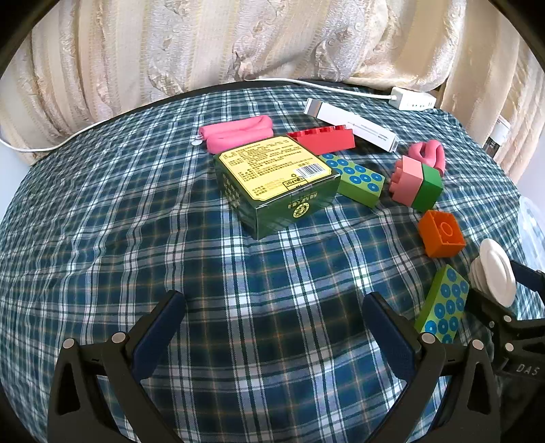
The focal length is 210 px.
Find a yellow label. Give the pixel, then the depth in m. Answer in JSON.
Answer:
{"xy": [276, 184], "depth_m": 0.120}

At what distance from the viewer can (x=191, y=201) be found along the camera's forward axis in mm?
153

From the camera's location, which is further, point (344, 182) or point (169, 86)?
point (169, 86)

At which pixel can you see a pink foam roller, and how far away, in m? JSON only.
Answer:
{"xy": [238, 133], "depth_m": 0.184}

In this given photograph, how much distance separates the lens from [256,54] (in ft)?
0.96

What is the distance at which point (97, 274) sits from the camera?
11.5 centimetres

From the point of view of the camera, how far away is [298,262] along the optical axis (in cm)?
12.6

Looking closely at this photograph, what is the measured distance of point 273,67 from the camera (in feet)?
1.06

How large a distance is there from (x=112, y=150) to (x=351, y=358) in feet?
1.15

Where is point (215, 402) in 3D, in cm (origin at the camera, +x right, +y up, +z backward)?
(-2.9, -8.7, -7.7)

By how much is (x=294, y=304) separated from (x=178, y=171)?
0.16 m

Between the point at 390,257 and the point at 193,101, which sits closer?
the point at 390,257

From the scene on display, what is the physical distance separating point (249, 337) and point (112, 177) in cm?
22.2

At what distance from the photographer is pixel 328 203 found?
0.15 meters

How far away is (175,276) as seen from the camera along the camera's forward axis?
119 mm

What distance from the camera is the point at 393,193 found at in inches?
6.14

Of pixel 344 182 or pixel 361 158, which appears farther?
pixel 361 158

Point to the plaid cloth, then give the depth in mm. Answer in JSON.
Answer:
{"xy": [238, 290], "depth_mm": 115}

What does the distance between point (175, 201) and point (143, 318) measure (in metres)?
0.10

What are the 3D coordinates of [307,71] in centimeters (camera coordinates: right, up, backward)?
(6.8, 32.2, -33.0)
